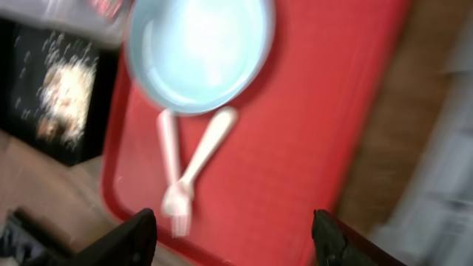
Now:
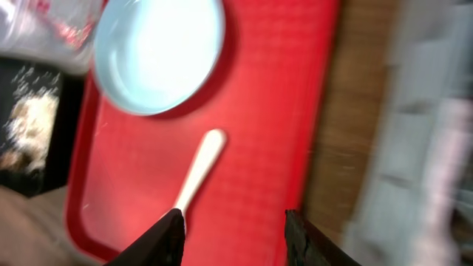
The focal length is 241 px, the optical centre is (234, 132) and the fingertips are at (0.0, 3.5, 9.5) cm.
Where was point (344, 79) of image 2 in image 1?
[401, 81]
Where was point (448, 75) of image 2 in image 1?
out of view
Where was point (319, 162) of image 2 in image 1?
[359, 164]
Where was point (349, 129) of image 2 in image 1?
[398, 135]
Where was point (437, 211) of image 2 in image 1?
out of view
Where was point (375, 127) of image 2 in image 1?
[429, 135]
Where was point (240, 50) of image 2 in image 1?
[286, 51]
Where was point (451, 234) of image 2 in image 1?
out of view
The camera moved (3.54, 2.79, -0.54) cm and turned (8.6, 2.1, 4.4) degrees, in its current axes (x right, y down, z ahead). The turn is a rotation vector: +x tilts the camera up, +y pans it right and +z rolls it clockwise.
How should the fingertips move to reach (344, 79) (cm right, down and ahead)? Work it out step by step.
Same point in image 1: (401, 81)
Lens distortion: small
With the camera's turn undone = (401, 81) rotated by (-8.6, -2.1, -4.4) degrees = (382, 107)
Disparity in x = 382 - 344 = 38 px
Pixels from centre = 382 - 234 = 148 px
Depth = (focal length · move right - pixels from centre · move ahead) / disparity = (241 · 3.54 - 148 · (-0.54)) / 38 = (853.14 - (-79.92)) / 38 = 933.06 / 38 = 24.6 cm
Right of the camera = (x - centre x) · depth / focal length = (344 - 234) · 24.6 / 241 = 11.2 cm
Down from the camera = (y - centre y) · depth / focal length = (79 - 132) · 24.6 / 241 = -5.4 cm
Offset = (right, down, depth) - fingertips = (11.2, -5.4, 24.6) - (0.0, 3.5, 9.5) = (11.2, -8.9, 15.1) cm
Between the fingers? no
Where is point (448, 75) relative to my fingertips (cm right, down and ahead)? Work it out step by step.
Same point in image 1: out of view, so can't triangulate
Depth ≈ 21.1 cm
Right of the camera ≈ 19.0 cm
Down from the camera ≈ -5.0 cm
Offset = (right, down, depth) - fingertips = (19.0, -5.0, 21.1) - (0.0, 3.5, 9.5) = (19.0, -8.5, 11.6) cm
Between the fingers? no
